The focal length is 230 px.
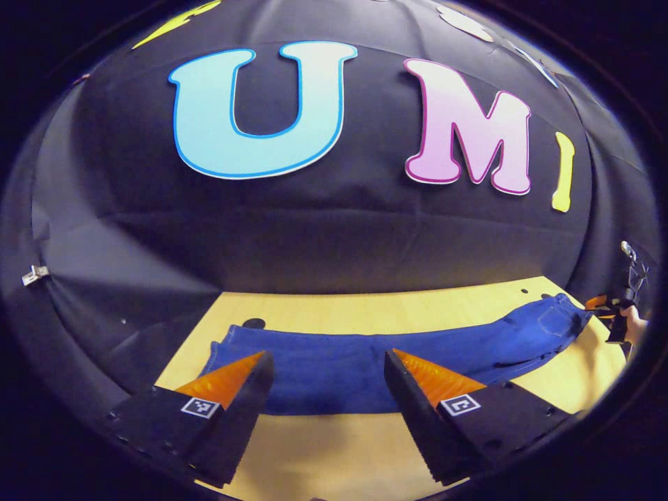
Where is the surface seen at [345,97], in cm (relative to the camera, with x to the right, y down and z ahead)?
(2.1, -28.4, 28.4)

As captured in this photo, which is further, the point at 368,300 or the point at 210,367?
the point at 368,300

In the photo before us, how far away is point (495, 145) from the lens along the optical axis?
0.325m

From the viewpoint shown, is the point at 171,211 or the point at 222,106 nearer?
the point at 222,106

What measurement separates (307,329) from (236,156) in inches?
16.02

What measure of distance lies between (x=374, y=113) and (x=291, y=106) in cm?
13.5

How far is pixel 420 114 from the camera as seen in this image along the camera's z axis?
306 mm

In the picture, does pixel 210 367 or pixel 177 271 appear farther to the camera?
pixel 177 271

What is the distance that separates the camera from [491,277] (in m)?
0.544

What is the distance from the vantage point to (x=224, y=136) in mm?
289

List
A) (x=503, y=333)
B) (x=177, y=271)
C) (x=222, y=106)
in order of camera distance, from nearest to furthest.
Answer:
1. (x=222, y=106)
2. (x=503, y=333)
3. (x=177, y=271)

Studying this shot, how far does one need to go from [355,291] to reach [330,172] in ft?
1.109

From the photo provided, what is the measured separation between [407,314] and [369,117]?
1.550 feet

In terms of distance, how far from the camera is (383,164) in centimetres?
35.0

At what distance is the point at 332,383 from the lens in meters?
0.296

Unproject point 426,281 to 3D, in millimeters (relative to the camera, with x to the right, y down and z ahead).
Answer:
(238, 89, 533)

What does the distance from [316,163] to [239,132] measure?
0.468 ft

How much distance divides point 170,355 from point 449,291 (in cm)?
83.0

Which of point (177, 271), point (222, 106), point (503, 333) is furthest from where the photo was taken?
point (177, 271)

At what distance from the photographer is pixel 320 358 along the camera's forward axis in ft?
1.159

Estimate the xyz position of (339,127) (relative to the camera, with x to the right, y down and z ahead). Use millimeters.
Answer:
(10, -225, 310)

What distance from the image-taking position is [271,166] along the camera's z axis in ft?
1.080

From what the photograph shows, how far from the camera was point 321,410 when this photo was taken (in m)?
0.242
